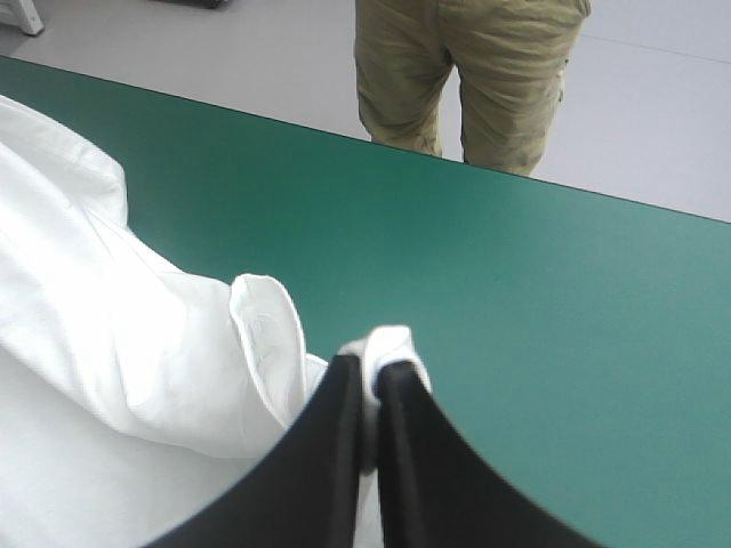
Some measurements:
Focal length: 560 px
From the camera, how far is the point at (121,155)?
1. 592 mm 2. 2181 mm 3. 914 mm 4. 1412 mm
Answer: 1
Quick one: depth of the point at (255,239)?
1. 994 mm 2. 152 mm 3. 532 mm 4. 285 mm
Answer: 3
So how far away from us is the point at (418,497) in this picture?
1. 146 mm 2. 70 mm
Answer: 2
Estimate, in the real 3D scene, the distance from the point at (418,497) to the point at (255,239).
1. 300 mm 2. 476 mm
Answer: 2
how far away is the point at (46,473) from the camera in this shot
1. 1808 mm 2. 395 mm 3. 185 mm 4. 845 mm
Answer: 2
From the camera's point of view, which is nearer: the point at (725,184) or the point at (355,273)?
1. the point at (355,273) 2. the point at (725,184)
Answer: 1
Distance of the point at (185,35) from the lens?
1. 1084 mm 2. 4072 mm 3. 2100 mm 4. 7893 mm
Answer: 3
